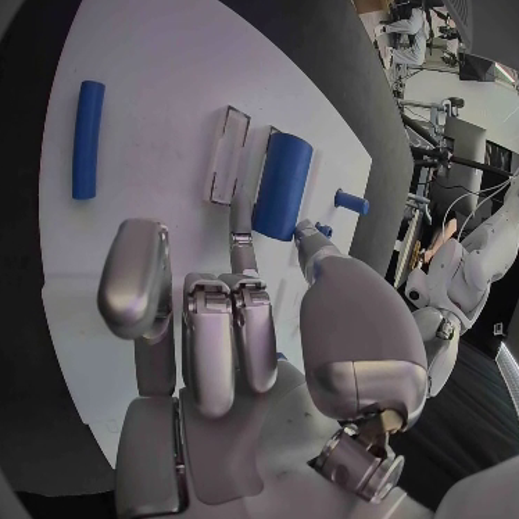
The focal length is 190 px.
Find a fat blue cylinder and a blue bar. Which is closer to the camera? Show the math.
Fat blue cylinder: at (289, 157), depth ≈ 12.1 cm
Blue bar: at (347, 200), depth ≈ 21.9 cm
Comparison: 12.1 < 21.9
Closer: fat blue cylinder
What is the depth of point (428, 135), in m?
0.57
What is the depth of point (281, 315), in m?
0.23
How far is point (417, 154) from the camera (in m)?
0.74
